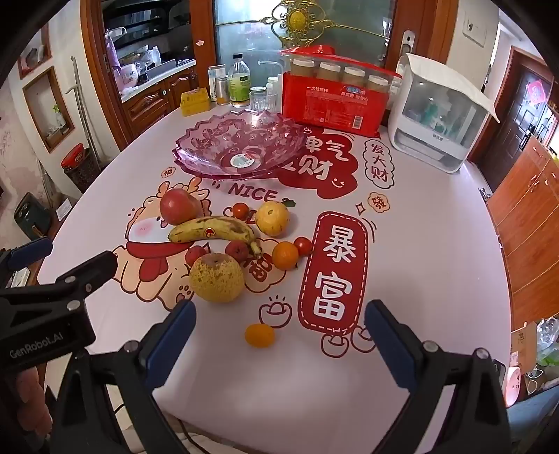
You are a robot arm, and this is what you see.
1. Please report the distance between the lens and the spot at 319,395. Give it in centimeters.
22.1 cm
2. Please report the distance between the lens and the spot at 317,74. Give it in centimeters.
42.4 cm
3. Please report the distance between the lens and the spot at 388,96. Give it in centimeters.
43.4 cm
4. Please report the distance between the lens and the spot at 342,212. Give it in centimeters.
37.9 cm
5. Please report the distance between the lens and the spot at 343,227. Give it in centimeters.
36.1 cm
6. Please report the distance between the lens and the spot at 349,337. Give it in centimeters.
26.2 cm
